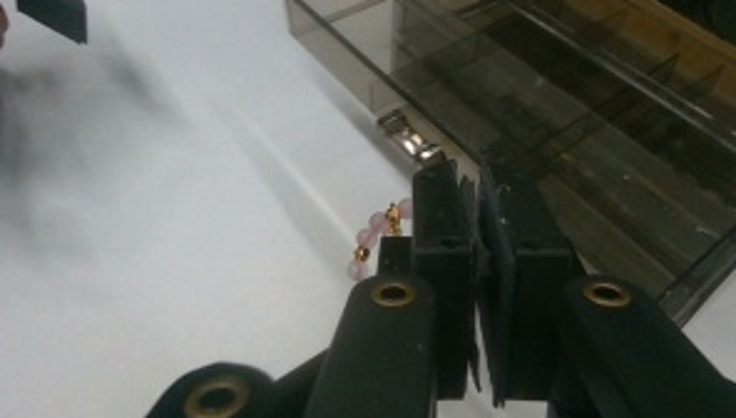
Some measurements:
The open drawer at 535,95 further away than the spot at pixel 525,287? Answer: yes
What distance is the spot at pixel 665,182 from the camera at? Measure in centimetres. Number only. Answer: 21.2
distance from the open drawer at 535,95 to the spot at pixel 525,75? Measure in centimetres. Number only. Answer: 1.1
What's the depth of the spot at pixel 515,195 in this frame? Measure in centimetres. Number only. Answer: 9.3
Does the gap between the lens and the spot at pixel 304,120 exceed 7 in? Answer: yes
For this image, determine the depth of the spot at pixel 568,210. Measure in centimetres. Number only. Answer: 27.4
